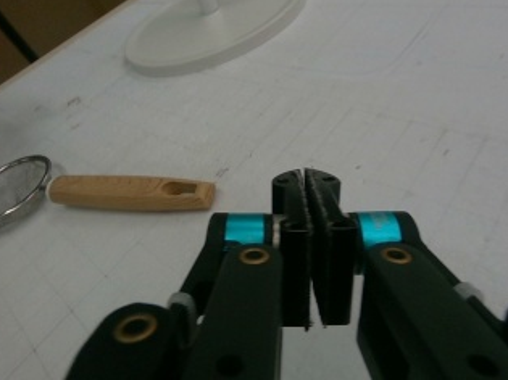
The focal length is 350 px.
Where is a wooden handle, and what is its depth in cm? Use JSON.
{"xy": [110, 192], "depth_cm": 21.5}
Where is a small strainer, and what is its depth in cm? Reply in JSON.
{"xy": [4, 198], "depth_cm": 28.3}
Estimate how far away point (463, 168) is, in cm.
17.0
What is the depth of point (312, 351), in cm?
13.7
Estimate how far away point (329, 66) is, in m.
0.263
